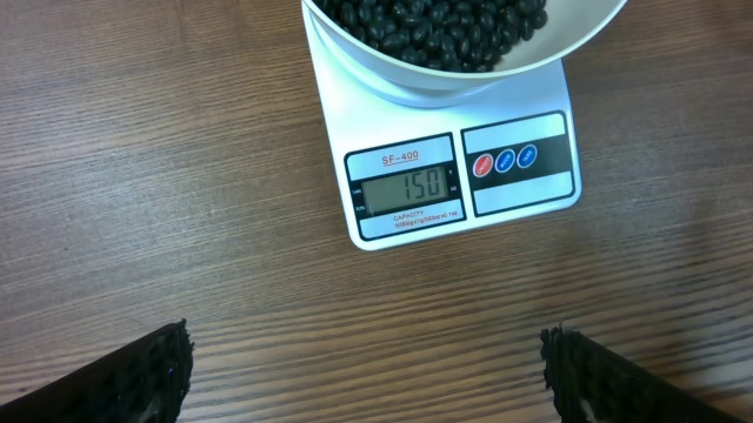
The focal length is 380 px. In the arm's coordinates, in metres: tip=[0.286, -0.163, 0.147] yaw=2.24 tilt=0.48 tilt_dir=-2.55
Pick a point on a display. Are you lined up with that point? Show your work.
Display: at (412, 188)
Where the gripper would land: (366, 270)
Offset right in the picture ≈ 0.028 m
Offset up in the picture ≈ 0.053 m
Picture right, in the arm's axes = (cos(yaw), sin(yaw)) = (cos(2.24), sin(2.24)) = (-0.620, 0.784)
Picture up, in the arm's axes = (-sin(yaw), cos(yaw)) = (-0.784, -0.620)
Move = offset right × picture right + offset up × picture up = 0.028 × (-0.620, 0.784) + 0.053 × (-0.784, -0.620) = (-0.059, -0.011) m
New position = tip + move = (0.286, -0.163) + (-0.059, -0.011) = (0.227, -0.174) m
Length of the move = √((-0.059)² + (-0.011)²) = 0.060 m
Lined up (within 0.02 m)? 0.060 ≥ 0.02, so no
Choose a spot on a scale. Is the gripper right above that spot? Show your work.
Scale: at (455, 160)
Where the gripper would land: (366, 270)
Offset right in the picture ≈ 0.054 m
Offset up in the picture ≈ 0.070 m
Picture right, in the arm's axes = (cos(yaw), sin(yaw)) = (cos(2.24), sin(2.24)) = (-0.620, 0.784)
Picture up, in the arm's axes = (-sin(yaw), cos(yaw)) = (-0.784, -0.620)
Move = offset right × picture right + offset up × picture up = 0.054 × (-0.620, 0.784) + 0.070 × (-0.784, -0.620) = (-0.088, -0.001) m
New position = tip + move = (0.286, -0.163) + (-0.088, -0.001) = (0.198, -0.164) m
Length of the move = √((-0.088)² + (-0.001)²) = 0.088 m
Lined up (within 0.02 m)? 0.088 ≥ 0.02, so no
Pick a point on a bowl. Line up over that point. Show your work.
Bowl: at (571, 19)
Where the gripper would land: (366, 270)
Offset right in the picture ≈ 0.098 m
Offset up in the picture ≈ 0.132 m
Picture right, in the arm's axes = (cos(yaw), sin(yaw)) = (cos(2.24), sin(2.24)) = (-0.620, 0.784)
Picture up, in the arm's axes = (-sin(yaw), cos(yaw)) = (-0.784, -0.620)
Move = offset right × picture right + offset up × picture up = 0.098 × (-0.620, 0.784) + 0.132 × (-0.784, -0.620) = (-0.164, -0.005) m
New position = tip + move = (0.286, -0.163) + (-0.164, -0.005) = (0.122, -0.168) m
Length of the move = √((-0.164)² + (-0.005)²) = 0.164 m
Lined up before the move (within 0.02 m)? 0.164 ≥ 0.02, so no
